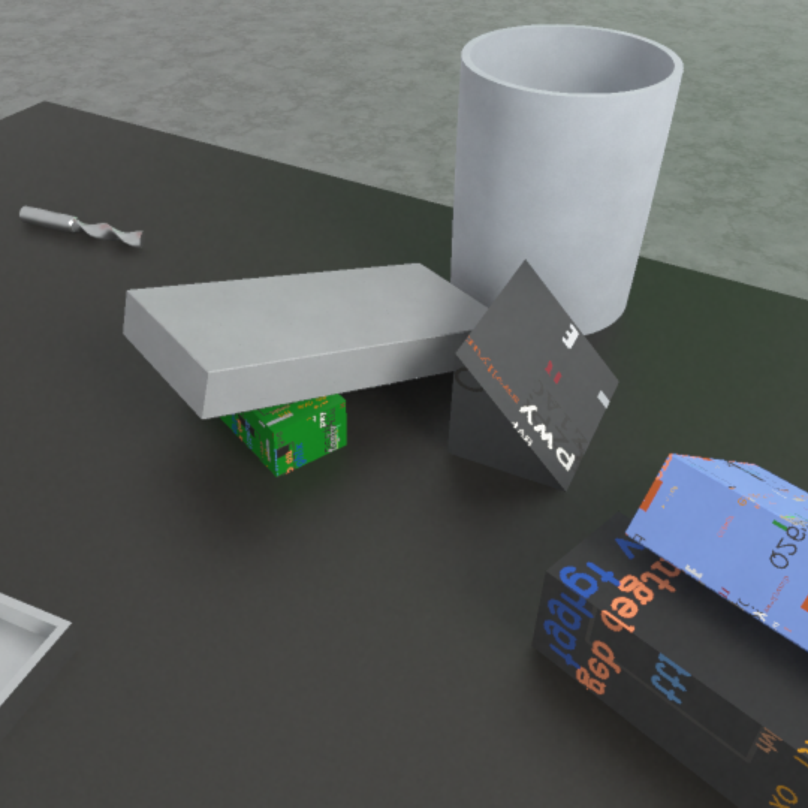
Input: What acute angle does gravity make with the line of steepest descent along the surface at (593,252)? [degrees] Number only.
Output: 2
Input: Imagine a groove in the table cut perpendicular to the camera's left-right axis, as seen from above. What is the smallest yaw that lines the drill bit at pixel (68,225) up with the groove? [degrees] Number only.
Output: 71
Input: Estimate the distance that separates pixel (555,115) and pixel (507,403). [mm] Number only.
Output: 124
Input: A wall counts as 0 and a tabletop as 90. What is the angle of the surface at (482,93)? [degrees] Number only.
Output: 1
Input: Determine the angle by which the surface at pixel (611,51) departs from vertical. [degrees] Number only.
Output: 1
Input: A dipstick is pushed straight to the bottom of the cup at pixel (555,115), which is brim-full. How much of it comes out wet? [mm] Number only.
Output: 118
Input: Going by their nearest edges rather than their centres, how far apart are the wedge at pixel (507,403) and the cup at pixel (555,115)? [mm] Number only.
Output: 13
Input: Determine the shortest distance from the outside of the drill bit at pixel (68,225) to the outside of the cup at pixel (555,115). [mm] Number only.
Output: 178
